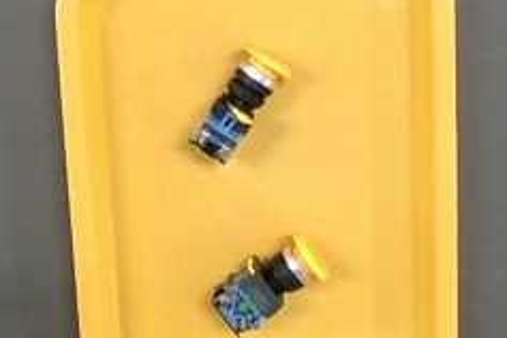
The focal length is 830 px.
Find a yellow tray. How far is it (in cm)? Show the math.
Position in the image: (343, 163)
Edge pixels: (70, 194), (455, 178)
Size in the image = sqrt((455 - 70)^2 + (194 - 178)^2) = 385 px
True size ≈ 26.5 cm
Distance = focal length * true size / size in the image = 830 * 26.5 / 385 = 57.1 cm
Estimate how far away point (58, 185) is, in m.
0.60
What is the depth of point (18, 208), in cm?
60.8
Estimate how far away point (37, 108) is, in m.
0.60
